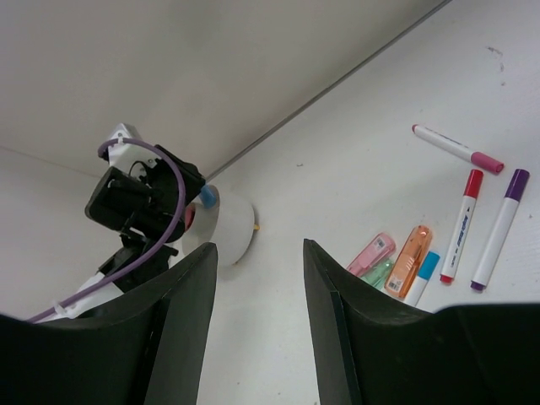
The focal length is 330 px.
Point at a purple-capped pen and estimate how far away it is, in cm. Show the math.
Location: (484, 269)
Edges: (476, 290), (523, 169)
Apparent span = √((523 - 476)² + (290 - 169)²) = 130 px
Actual span ≈ 12.3 cm
Depth = focal length × actual span / apparent span = 330 × 12.3 / 130 = 31.2 cm
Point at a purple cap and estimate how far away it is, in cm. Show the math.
Location: (516, 187)
Edges: (512, 198), (523, 170)
Apparent span = √((523 - 512)² + (198 - 170)²) = 30 px
Actual span ≈ 2.9 cm
Depth = focal length × actual span / apparent span = 330 × 2.9 / 30 = 31.9 cm
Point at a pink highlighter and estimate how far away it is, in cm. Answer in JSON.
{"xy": [381, 246], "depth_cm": 40.5}
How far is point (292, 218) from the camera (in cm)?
56.8
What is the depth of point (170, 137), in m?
0.781
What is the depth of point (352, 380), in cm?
6.5
